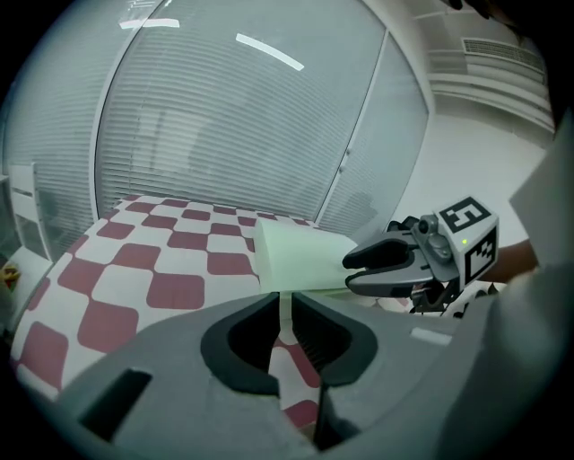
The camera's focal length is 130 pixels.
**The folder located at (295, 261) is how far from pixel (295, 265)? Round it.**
1cm

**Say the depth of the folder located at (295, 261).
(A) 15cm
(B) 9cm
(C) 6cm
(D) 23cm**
(D)

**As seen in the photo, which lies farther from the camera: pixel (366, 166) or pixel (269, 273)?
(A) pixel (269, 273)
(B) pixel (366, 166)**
(B)

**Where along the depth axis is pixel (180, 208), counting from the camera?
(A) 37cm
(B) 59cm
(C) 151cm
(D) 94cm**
(A)

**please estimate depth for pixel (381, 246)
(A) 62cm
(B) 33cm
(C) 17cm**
(C)

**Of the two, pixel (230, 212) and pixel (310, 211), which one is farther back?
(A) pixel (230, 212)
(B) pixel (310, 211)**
(B)

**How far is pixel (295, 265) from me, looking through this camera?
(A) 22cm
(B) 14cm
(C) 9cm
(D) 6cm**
(A)

